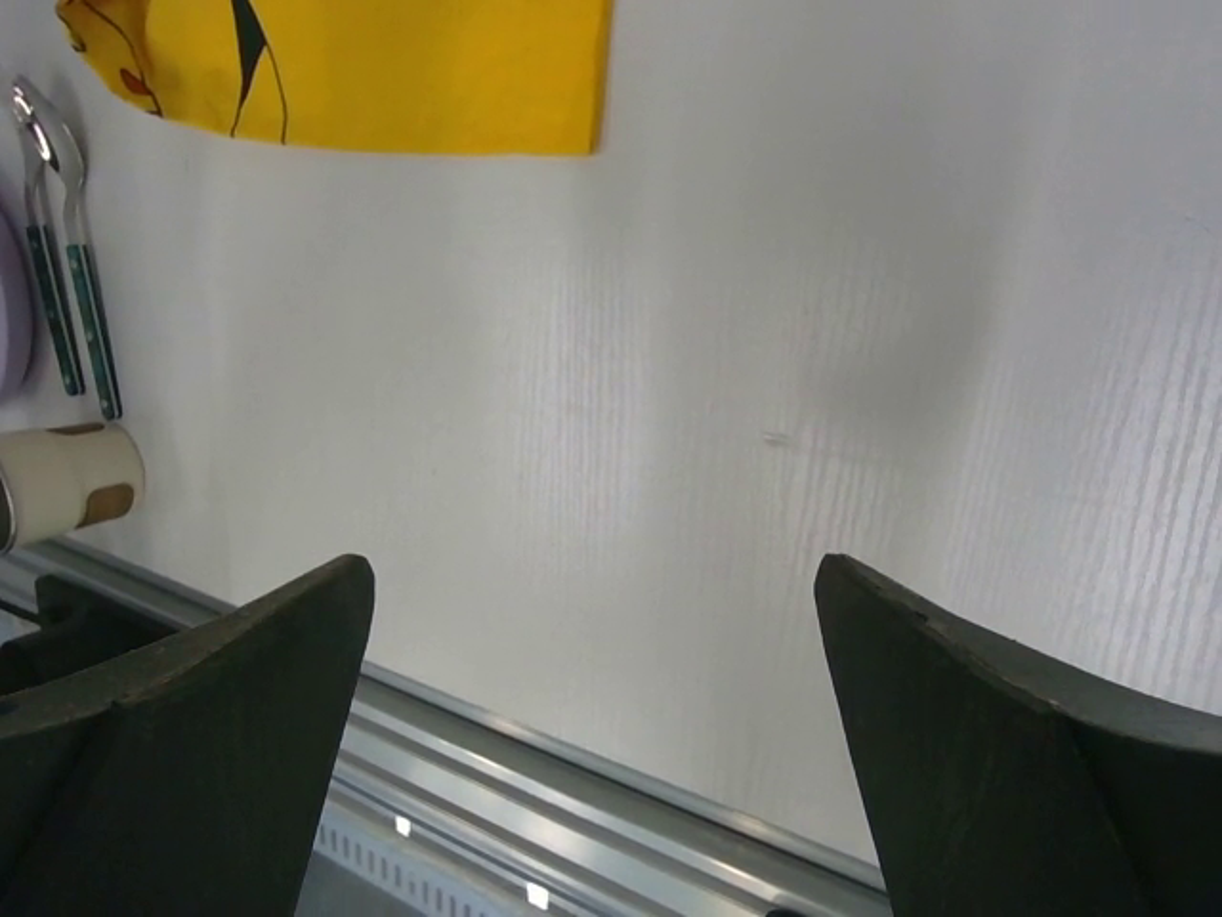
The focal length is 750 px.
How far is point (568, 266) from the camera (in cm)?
32.0
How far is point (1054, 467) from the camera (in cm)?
24.8
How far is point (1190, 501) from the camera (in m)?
0.233
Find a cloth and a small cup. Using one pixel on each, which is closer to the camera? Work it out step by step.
Cloth: pixel (358, 75), depth ≈ 35.0 cm
Small cup: pixel (69, 478), depth ≈ 46.7 cm
Compare the depths: 35.0 < 46.7
Answer: cloth
